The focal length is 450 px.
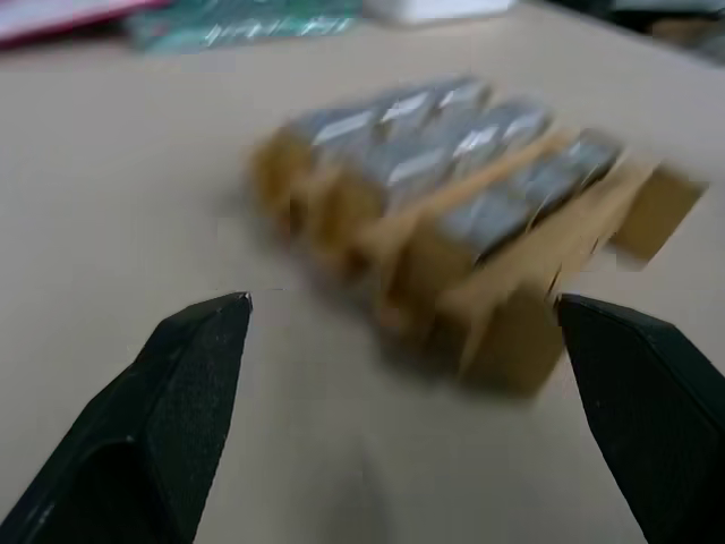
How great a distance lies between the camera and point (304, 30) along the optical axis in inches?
18.73

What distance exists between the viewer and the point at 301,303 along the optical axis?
0.634ft

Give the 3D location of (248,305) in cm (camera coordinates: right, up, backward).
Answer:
(-2.6, -0.7, -10.1)

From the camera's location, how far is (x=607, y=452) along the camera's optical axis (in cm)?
8.2

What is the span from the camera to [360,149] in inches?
8.47

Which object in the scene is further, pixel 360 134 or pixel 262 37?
pixel 262 37

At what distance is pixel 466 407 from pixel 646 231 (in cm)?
16.3

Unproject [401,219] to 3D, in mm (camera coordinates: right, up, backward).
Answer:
(16, 22, -182)

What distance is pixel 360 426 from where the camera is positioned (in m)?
0.147

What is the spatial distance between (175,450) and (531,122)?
25.6cm

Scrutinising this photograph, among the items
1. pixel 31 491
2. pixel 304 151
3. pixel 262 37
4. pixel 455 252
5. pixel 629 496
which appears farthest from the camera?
pixel 262 37

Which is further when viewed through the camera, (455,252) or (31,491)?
(455,252)

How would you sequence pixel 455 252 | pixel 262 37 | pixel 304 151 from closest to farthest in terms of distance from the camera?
1. pixel 455 252
2. pixel 304 151
3. pixel 262 37

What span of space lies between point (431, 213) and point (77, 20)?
13.19 inches

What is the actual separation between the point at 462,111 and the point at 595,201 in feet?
0.320

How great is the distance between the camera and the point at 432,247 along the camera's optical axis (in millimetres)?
172

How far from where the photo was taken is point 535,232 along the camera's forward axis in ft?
0.628

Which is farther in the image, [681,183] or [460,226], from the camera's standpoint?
[681,183]

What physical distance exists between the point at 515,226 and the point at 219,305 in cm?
13.4

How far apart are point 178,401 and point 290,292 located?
0.433 feet

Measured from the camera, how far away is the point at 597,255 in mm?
252

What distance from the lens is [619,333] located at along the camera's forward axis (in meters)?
0.078

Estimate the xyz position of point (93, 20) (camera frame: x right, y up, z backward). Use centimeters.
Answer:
(-20.9, 19.7, -34.4)
